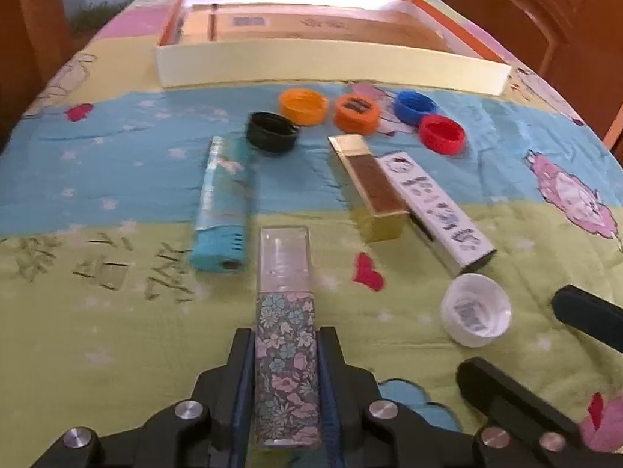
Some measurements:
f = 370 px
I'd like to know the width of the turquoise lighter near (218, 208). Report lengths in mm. 22 mm
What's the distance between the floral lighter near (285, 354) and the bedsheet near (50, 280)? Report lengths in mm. 111 mm
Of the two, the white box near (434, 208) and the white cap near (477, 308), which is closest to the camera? the white cap
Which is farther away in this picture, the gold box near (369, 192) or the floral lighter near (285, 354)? the gold box
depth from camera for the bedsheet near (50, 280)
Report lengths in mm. 140 mm
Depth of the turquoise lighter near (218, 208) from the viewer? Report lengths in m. 0.160 m
